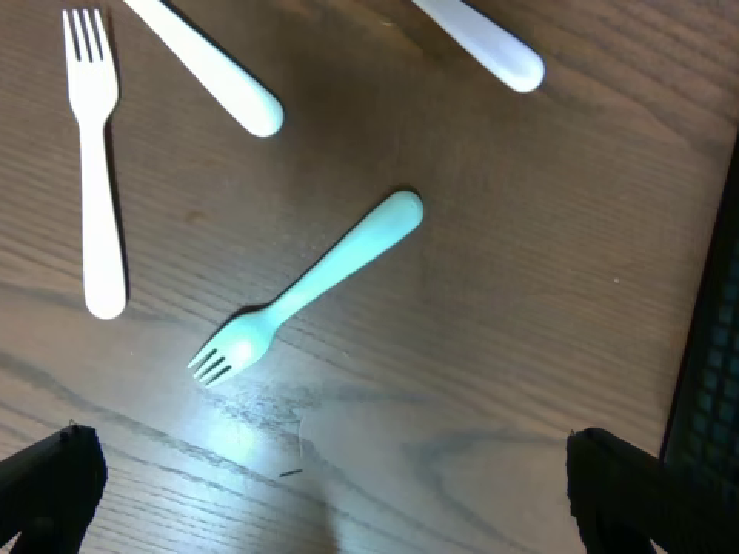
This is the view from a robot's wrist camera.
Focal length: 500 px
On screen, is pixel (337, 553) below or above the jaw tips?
below
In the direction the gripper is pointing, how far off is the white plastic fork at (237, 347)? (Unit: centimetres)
15.8
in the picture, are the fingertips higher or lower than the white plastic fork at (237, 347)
lower
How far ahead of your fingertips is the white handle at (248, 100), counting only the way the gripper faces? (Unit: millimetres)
212
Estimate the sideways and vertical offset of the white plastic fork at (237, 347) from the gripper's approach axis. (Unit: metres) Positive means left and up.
(+0.049, -0.082)
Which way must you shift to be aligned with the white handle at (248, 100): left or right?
left
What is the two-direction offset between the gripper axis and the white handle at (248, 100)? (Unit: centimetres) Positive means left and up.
(+4.3, +4.0)
